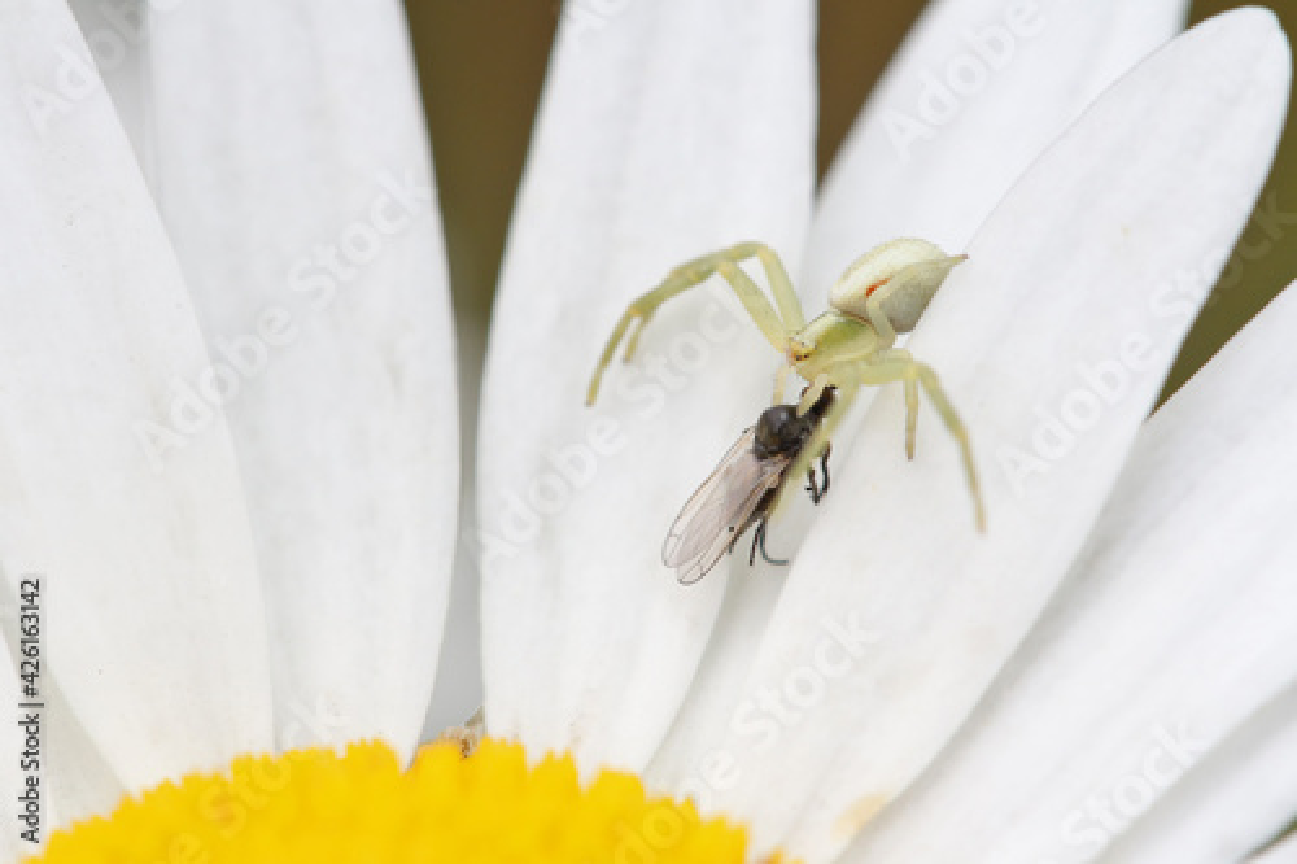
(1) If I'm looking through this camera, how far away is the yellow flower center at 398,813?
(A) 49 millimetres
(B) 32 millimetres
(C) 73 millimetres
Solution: C
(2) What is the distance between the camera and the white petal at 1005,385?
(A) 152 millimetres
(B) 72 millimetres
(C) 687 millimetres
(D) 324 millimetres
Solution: B
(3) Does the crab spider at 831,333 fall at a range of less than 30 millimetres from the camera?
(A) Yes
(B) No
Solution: B
